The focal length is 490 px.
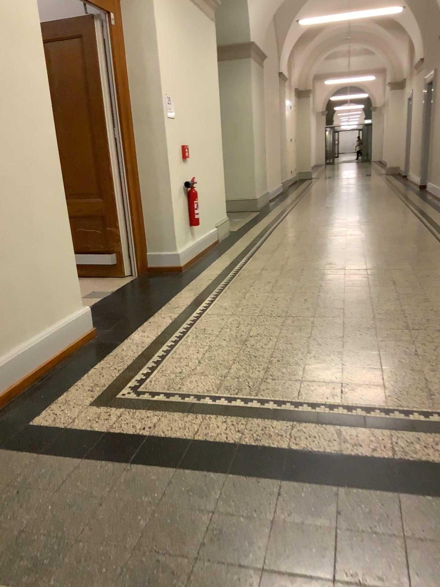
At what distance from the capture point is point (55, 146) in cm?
301

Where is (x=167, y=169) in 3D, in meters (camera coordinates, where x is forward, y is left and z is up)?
(4.82, 0.51, 1.16)

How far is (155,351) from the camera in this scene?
3021 mm

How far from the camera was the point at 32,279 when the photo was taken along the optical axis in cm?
274

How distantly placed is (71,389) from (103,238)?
2.59 metres

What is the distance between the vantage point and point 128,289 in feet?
14.9

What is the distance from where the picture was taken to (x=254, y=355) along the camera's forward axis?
287cm

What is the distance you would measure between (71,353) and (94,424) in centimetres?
93

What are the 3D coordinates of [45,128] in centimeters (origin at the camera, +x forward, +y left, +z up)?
(282, 100, 92)

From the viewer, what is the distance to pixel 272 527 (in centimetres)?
154

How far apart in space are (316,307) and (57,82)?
10.6 ft

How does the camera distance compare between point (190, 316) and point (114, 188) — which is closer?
point (190, 316)

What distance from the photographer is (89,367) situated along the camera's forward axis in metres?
2.84

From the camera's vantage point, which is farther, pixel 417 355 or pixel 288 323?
pixel 288 323

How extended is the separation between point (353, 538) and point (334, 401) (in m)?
0.85

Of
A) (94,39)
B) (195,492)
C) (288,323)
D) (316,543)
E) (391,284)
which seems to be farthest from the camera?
(94,39)

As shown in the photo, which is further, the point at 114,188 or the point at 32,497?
the point at 114,188

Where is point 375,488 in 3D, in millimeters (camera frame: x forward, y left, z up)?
(1692, -546, -701)

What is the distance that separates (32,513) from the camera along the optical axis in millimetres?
1665

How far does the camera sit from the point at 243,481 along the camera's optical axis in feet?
5.80

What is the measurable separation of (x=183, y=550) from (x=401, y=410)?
1177mm

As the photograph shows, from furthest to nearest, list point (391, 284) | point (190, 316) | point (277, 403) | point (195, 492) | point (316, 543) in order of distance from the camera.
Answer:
point (391, 284) → point (190, 316) → point (277, 403) → point (195, 492) → point (316, 543)

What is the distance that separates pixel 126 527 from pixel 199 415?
72cm
